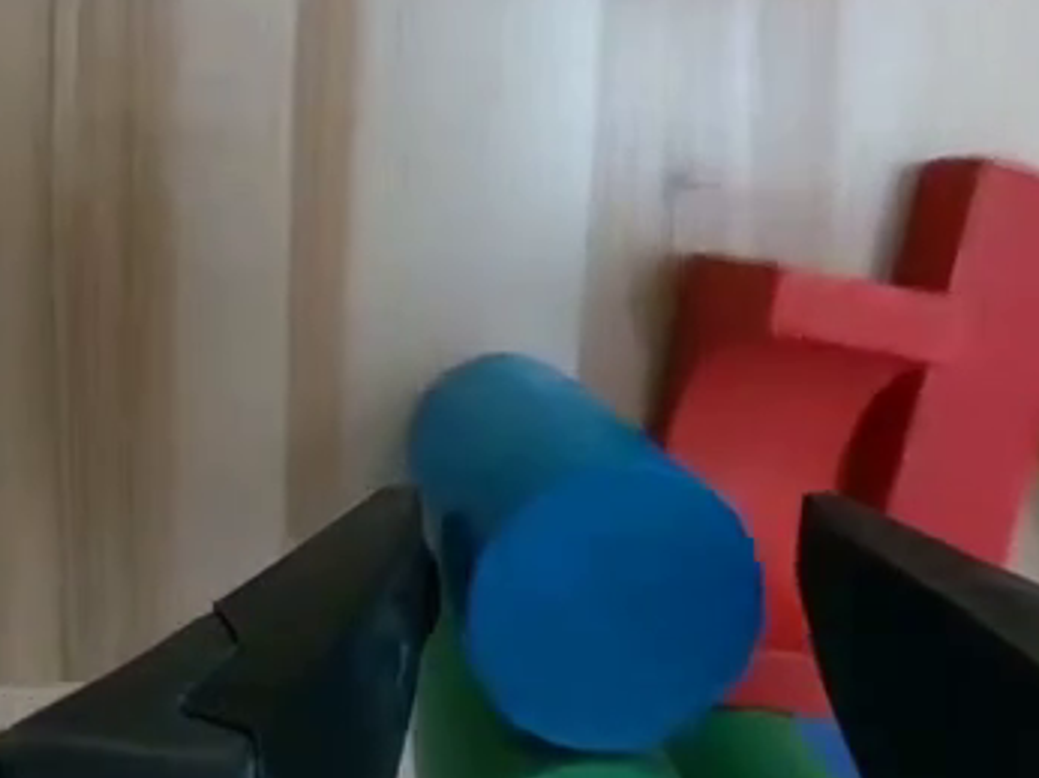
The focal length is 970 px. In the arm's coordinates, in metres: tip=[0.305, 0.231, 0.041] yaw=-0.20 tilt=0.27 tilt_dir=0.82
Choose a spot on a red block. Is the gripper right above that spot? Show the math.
Red block: pixel (863, 389)
Going straight down, the gripper lands at: (622, 528)
Error right in the picture ≈ 0.045 m
Error up in the picture ≈ 0.010 m
Picture right, in the arm's axes = (cos(yaw), sin(yaw)) = (cos(-0.20), sin(-0.20)) = (0.980, -0.199)
Picture up, in the arm's axes = (-sin(yaw), cos(yaw)) = (0.199, 0.980)
Move = error right × picture right + error up × picture up = 0.045 × (0.980, -0.199) + 0.010 × (0.199, 0.980) = (0.046, 0.001) m
New position = tip + move = (0.305, 0.231) + (0.046, 0.001) = (0.351, 0.232) m
Length of the move = √(0.046² + 0.001²) = 0.046 m
Lined up (within 0.02 m)? 0.046 ≥ 0.02, so no
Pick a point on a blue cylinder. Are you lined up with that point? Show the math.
Blue cylinder: pixel (596, 551)
Going straight down, the gripper lands at: (622, 528)
Error right in the picture ≈ -0.007 m
Error up in the picture ≈ 0.004 m
Picture right, in the arm's axes = (cos(yaw), sin(yaw)) = (cos(-0.20), sin(-0.20)) = (0.980, -0.199)
Picture up, in the arm's axes = (-sin(yaw), cos(yaw)) = (0.199, 0.980)
Move = error right × picture right + error up × picture up = -0.007 × (0.980, -0.199) + 0.004 × (0.199, 0.980) = (-0.006, 0.005) m
New position = tip + move = (0.305, 0.231) + (-0.006, 0.005) = (0.299, 0.236) m
Length of the move = √((-0.006)² + 0.005²) = 0.008 m
Lined up (within 0.02 m)? 0.008 < 0.02, so yes
